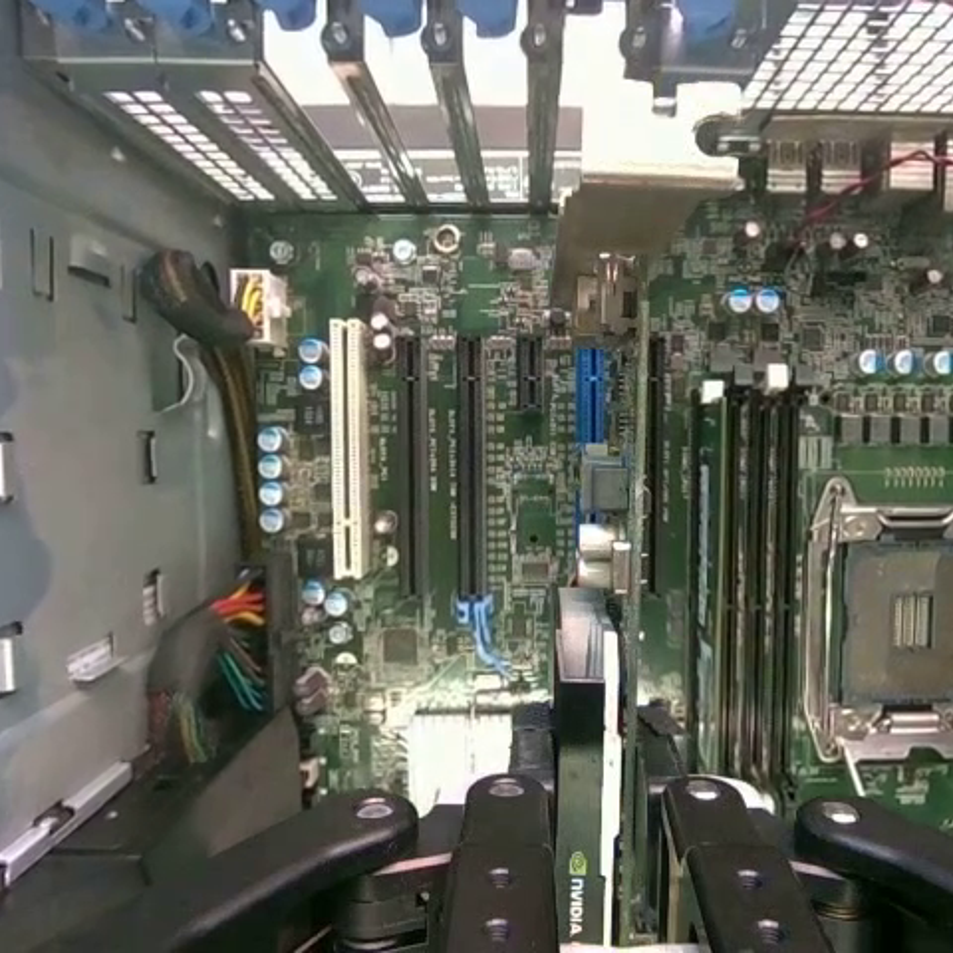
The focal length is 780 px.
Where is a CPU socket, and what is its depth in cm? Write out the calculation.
Position in the image: (906, 628)
Edges: (916, 505), (916, 747)
Span in the image = 747 - 505 = 242 px
True span ≈ 8.5 cm
Depth = focal length * true span / span in the image = 780 * 8.5 / 242 = 27.4 cm
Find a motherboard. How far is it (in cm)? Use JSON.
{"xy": [519, 523], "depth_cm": 27.4}
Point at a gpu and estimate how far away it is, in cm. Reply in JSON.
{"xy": [586, 717], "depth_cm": 13.0}
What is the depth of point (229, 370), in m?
0.256
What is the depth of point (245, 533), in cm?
27.1
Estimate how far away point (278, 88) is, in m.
0.172
